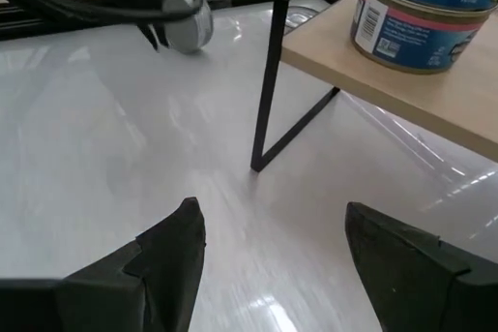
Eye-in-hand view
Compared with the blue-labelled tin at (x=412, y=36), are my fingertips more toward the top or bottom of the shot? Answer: Bottom.
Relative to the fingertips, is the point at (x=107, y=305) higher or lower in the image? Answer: Lower.
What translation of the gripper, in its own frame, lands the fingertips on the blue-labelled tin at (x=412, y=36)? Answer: 0.094 m to the right, 0.060 m up, 0.119 m forward.
